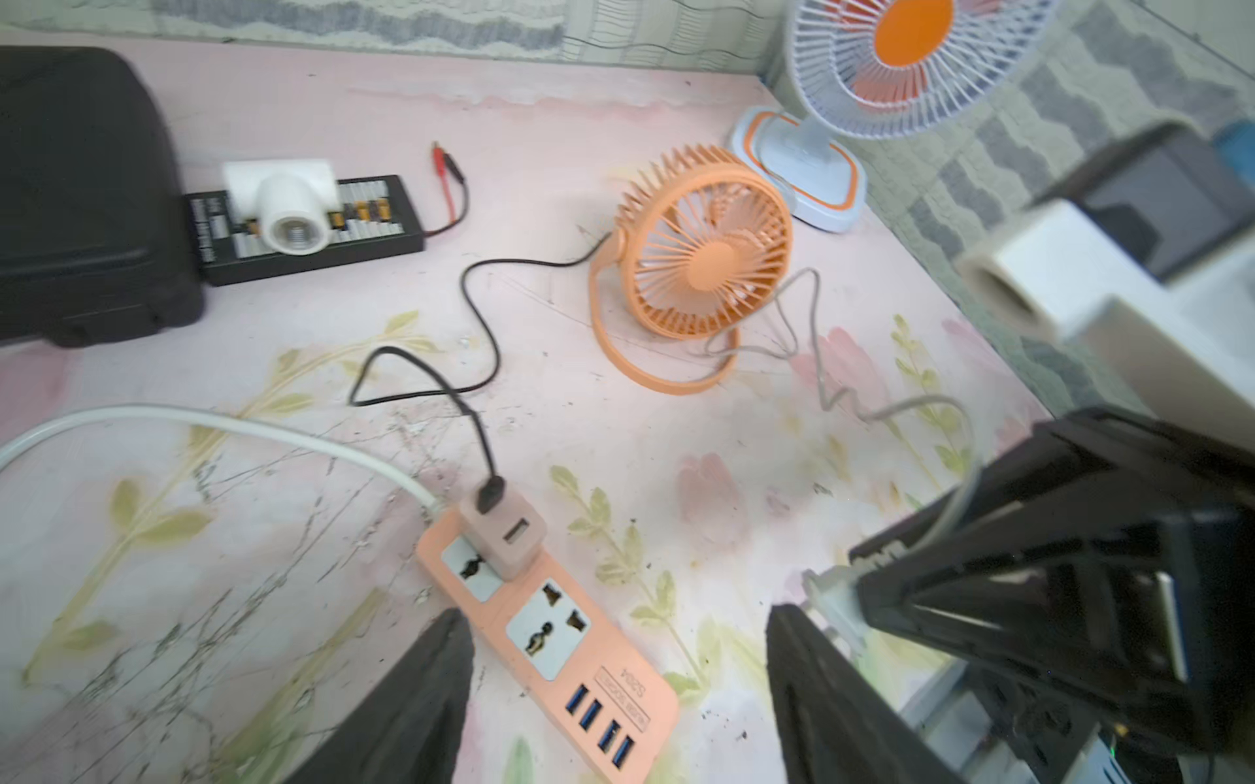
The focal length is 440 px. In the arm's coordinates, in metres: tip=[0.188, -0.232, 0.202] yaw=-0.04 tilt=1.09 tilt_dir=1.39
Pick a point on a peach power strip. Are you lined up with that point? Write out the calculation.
Peach power strip: pixel (568, 654)
Where the gripper would land if it went straight down: (536, 674)
Gap right in the picture ≈ 0.017 m
Gap up in the picture ≈ 0.009 m
Picture right, in the arm's axes = (cos(yaw), sin(yaw)) = (cos(-0.04), sin(-0.04)) = (0.999, -0.040)
Picture up, in the arm's axes = (-sin(yaw), cos(yaw)) = (0.040, 0.999)
Move = gap right × picture right + gap up × picture up = 0.017 × (0.999, -0.040) + 0.009 × (0.040, 0.999) = (0.017, 0.008) m
Target = tip + move = (0.188, -0.232) + (0.017, 0.008) = (0.205, -0.224) m
Length of the move = √(0.017² + 0.008²) = 0.019 m
Lined up (within 0.02 m)? 0.019 < 0.02, so yes
